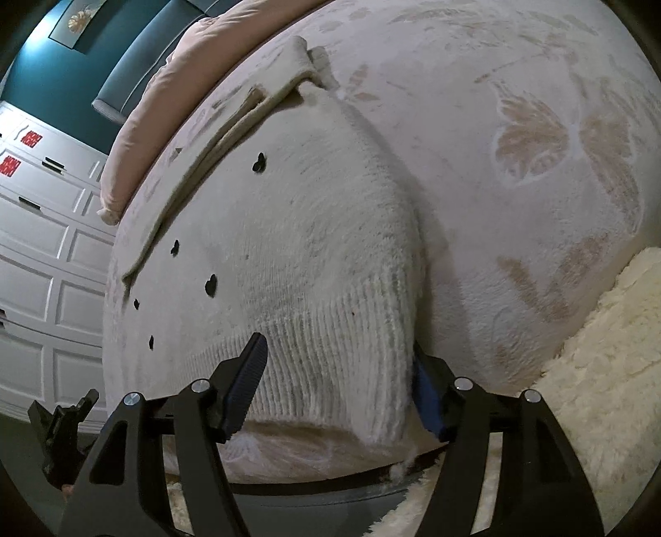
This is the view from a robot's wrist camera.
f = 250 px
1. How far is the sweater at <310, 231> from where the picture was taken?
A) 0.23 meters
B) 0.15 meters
B
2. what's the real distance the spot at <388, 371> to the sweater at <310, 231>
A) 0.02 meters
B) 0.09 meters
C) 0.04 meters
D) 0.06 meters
B
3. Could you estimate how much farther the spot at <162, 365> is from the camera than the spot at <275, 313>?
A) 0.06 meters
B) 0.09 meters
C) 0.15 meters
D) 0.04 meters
B
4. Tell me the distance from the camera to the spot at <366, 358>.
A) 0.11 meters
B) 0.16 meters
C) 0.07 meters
A
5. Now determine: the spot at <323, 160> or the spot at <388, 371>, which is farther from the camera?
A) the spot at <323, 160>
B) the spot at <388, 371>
A
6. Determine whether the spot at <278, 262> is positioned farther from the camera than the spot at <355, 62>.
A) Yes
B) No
B
